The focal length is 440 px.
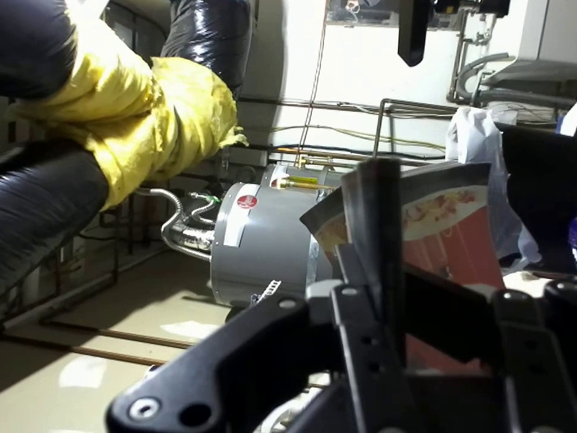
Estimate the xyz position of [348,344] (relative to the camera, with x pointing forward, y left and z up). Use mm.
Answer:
(96, -13, -28)

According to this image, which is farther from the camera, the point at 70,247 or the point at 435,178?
the point at 70,247

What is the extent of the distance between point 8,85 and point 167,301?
102.3 centimetres

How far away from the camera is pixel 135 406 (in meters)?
0.08

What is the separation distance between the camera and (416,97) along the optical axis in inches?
92.80

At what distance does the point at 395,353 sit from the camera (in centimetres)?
9.3

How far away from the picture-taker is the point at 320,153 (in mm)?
2416

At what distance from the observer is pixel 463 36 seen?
7.237 ft

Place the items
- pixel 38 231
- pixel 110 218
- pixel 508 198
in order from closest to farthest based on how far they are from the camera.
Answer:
1. pixel 508 198
2. pixel 38 231
3. pixel 110 218

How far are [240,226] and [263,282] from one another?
210 millimetres

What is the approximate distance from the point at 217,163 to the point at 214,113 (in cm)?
56.0

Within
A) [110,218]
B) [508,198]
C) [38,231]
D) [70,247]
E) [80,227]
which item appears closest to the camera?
[508,198]

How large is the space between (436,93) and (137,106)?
5.106 feet

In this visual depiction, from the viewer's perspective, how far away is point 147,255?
239.8 cm

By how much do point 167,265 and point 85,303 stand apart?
603 mm

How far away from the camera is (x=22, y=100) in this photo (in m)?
1.29

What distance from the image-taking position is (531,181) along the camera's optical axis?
75.8 centimetres

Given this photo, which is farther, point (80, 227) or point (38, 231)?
point (80, 227)

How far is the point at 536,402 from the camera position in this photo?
0.08 m

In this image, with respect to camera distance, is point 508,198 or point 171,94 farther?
point 171,94

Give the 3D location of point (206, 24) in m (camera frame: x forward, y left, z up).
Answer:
(1.896, 0.351, 0.820)

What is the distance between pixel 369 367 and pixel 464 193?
144mm

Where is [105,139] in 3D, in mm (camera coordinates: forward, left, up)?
(1436, 594, 249)
